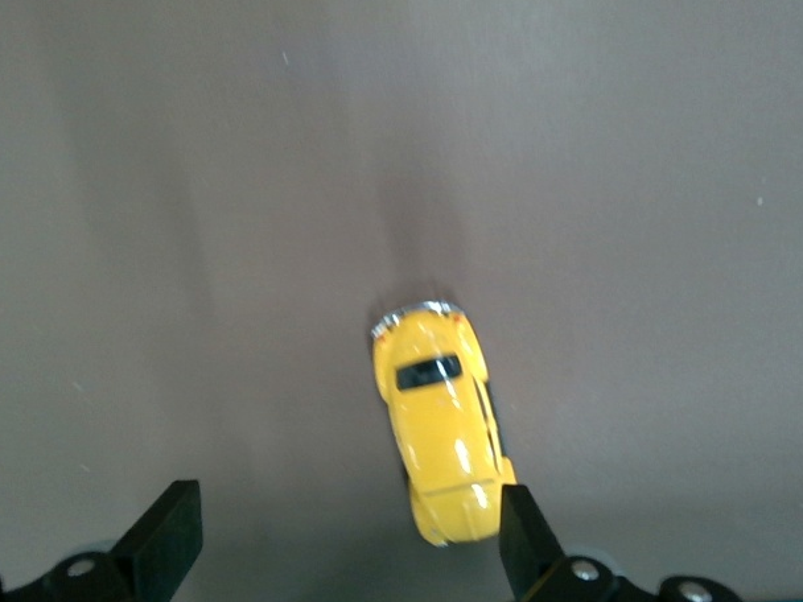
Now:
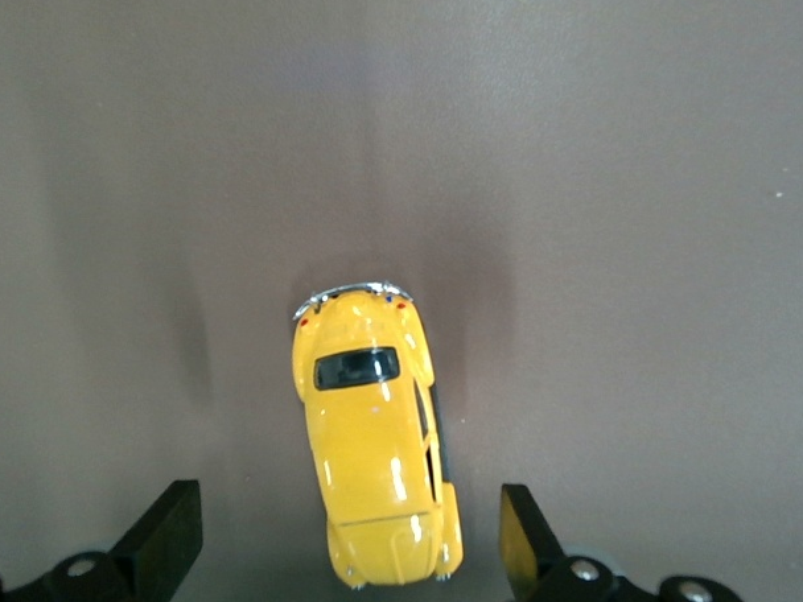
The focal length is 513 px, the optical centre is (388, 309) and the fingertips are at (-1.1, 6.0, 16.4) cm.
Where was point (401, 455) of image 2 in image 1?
[465, 438]
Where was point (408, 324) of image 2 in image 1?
[464, 333]
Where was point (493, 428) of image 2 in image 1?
[538, 411]
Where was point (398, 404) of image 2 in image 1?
[462, 398]
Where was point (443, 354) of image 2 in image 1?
[493, 354]
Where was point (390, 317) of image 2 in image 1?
[449, 329]
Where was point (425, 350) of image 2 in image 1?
[479, 353]
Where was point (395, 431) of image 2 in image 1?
[461, 419]
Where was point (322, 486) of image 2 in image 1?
[408, 465]
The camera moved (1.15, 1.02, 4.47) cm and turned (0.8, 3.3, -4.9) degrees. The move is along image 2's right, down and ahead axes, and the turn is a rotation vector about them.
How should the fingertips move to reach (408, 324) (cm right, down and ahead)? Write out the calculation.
Match in image 1: (464, 333)
Lens distortion: small
Without the rotation = (464, 333) rotated by (-0.8, -3.3, 4.9) degrees = (432, 345)
Shift in x = 432 - 408 = 24 px
Pixels from centre = 432 - 388 = 44 px
Depth = (focal length * move right - pixels from centre * move ahead) / shift = (513 * 1.15 - 44 * 4.47) / 24 = (589.95 - 196.68) / 24 = 393.27 / 24 = 16.4 cm
Right of the camera = (x - centre x) * depth / focal length = (408 - 388) * 16.4 / 513 = 0.6 cm
Down from the camera = (y - centre y) * depth / focal length = (324 - 309) * 16.4 / 513 = 0.5 cm
From the fingertips = (right, down, depth) - fingertips = (0.6, 0.5, 16.4) - (-1.1, 6.0, 16.4) = (1.7, -5.5, 0.0) cm
Would closing now pinch that exact spot? no
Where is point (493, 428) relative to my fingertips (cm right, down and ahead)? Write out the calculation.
Match in image 1: (538, 411)
Lens distortion: small
Without the rotation = (538, 411) rotated by (-0.8, -3.3, 4.9) degrees = (497, 428)
Shift in x = 497 - 493 = 4 px, too small to triangulate
Estimated depth: about 18.9 cm
Right of the camera = (x - centre x) * depth / focal length = (493 - 388) * 18.9 / 513 = 3.9 cm
Down from the camera = (y - centre y) * depth / focal length = (428 - 309) * 18.9 / 513 = 4.4 cm
From the fingertips = (right, down, depth) - fingertips = (3.9, 4.4, 18.9) - (-1.1, 6.0, 16.4) = (5.0, -1.6, 2.5) cm
Would closing now pinch that exact spot? no
